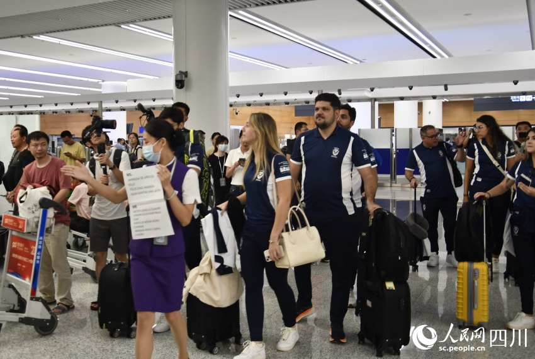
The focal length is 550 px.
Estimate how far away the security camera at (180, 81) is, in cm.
828.9
